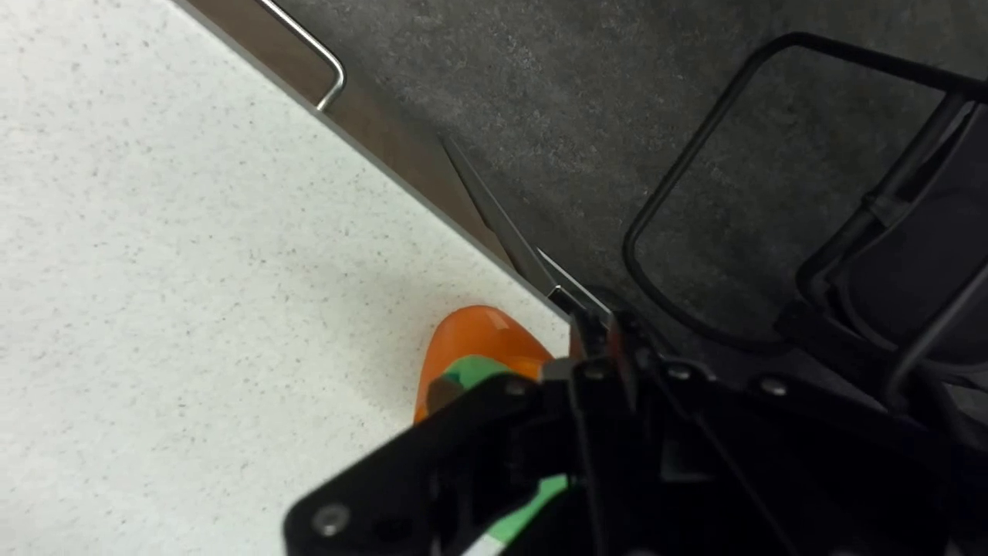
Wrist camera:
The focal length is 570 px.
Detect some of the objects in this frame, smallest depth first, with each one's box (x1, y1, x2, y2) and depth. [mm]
1. orange bottle: [414, 305, 551, 422]; 268 mm
2. black metal chair: [622, 33, 988, 406]; 920 mm

